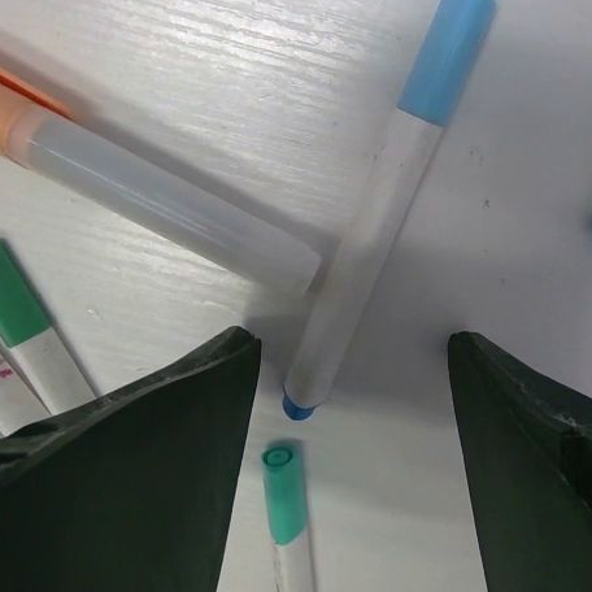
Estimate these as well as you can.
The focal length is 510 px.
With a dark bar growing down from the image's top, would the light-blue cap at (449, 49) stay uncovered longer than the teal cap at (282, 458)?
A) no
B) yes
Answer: A) no
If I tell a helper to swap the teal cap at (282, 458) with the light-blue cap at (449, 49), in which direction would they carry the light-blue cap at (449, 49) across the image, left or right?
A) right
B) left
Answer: B) left
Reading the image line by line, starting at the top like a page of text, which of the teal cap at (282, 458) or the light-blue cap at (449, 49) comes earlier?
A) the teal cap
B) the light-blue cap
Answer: B) the light-blue cap
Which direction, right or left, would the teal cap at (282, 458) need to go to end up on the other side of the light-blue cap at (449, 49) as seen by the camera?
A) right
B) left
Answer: A) right
